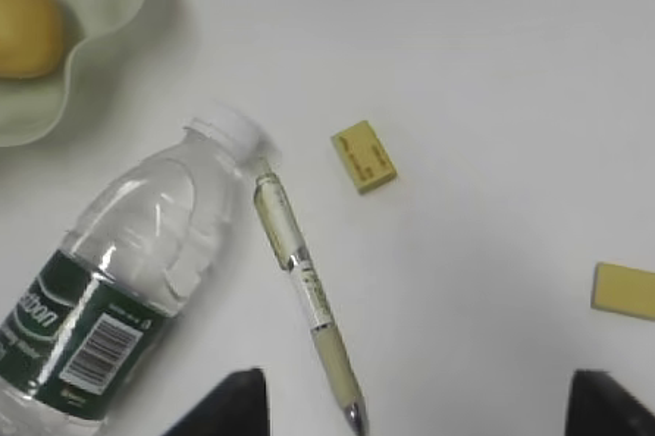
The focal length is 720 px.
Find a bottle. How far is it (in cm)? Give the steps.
Position in the image: (37, 391)
Edges: (62, 242), (170, 321)
Size in the image = √((170 − 62)² + (321 − 242)²) = 134 px
Actual size ≈ 5.7 cm
Distance = focal length × actual size ÷ size in the image = 720 × 5.7 ÷ 134 = 30.6 cm
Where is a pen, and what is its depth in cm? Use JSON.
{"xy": [272, 203], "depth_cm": 36.0}
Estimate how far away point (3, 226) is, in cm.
37.1
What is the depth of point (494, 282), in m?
0.35
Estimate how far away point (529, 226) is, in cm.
35.7
